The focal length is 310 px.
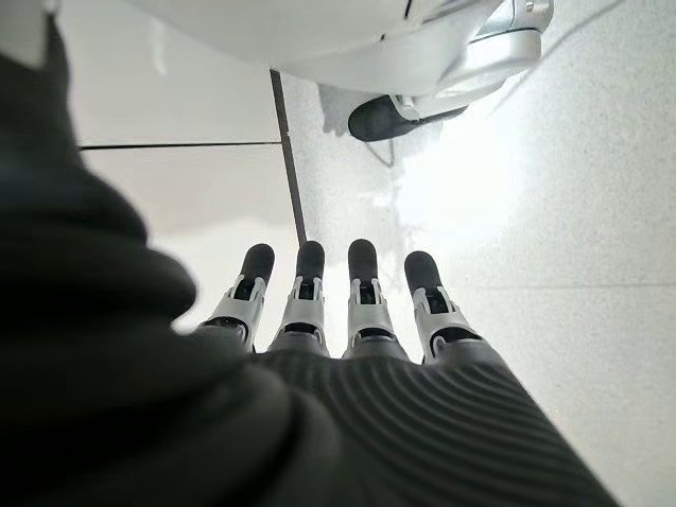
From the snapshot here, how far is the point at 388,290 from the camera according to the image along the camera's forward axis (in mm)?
611

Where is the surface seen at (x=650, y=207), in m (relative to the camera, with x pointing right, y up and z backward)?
(0.440, 0.065, -0.476)

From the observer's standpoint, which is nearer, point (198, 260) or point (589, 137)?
point (198, 260)

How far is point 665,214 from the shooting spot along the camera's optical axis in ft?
1.555

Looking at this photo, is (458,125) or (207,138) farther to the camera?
(458,125)

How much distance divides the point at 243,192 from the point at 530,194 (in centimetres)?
42.9

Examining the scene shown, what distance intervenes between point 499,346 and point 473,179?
303 mm

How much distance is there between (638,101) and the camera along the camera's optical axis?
44.4cm

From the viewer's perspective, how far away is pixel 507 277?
555 millimetres

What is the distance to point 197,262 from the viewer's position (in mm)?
291

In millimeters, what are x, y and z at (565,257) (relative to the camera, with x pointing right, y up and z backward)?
(353, -6, -525)

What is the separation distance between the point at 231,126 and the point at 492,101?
37.7cm

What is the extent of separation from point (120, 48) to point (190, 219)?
139 millimetres

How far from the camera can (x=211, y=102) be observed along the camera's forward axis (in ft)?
1.066

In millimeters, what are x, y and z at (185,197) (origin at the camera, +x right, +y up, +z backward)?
(-141, 52, -280)

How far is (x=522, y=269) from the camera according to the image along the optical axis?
0.546 m

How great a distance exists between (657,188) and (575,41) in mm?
231

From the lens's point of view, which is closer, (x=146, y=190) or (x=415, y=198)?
(x=146, y=190)

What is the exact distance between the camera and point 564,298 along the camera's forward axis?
0.543m

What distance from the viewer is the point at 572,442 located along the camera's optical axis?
614mm

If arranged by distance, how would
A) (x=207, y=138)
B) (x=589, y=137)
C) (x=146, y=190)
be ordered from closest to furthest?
1. (x=146, y=190)
2. (x=207, y=138)
3. (x=589, y=137)

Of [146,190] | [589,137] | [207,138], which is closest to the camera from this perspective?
[146,190]

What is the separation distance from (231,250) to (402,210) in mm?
325
